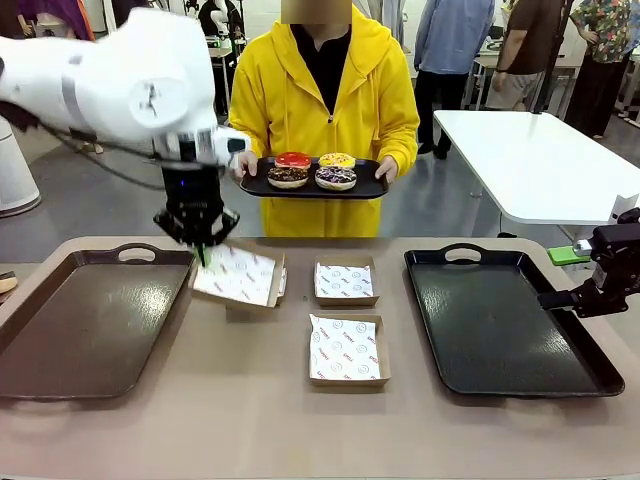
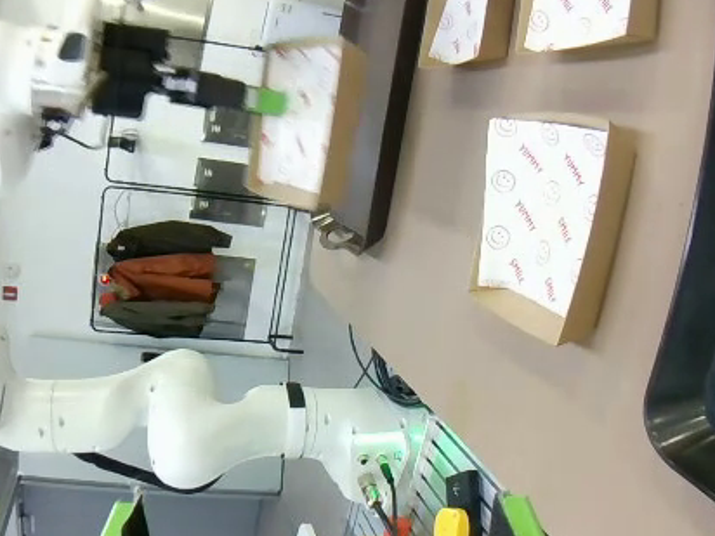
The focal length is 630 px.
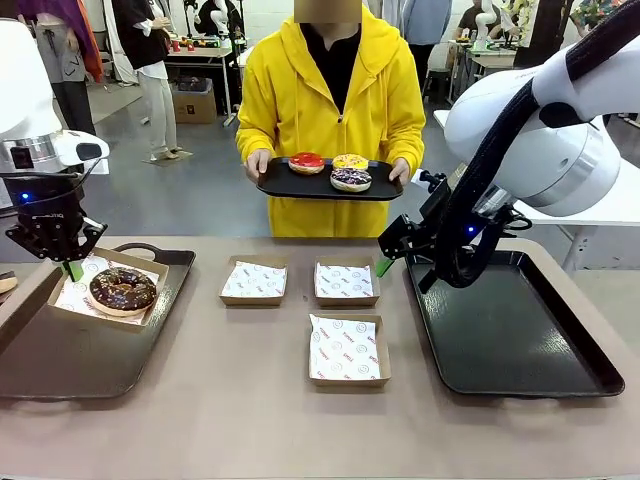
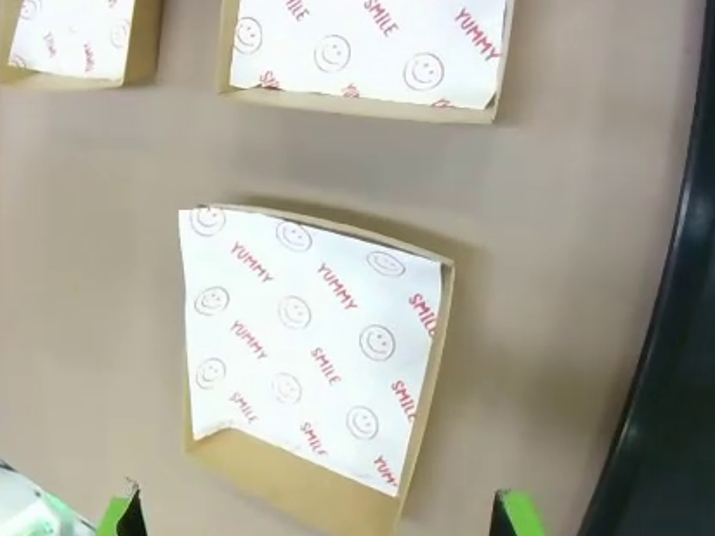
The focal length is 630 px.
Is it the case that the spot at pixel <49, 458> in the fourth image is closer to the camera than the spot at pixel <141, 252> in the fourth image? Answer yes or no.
No
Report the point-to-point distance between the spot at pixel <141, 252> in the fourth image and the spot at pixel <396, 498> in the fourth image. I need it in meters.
0.2 m
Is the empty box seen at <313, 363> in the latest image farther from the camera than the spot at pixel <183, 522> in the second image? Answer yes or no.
No
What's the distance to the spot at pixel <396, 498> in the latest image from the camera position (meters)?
0.3 m
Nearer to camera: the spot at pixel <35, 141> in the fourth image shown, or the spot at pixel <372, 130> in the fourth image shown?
The spot at pixel <372, 130> in the fourth image shown
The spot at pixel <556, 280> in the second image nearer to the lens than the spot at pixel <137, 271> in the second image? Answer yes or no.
Yes
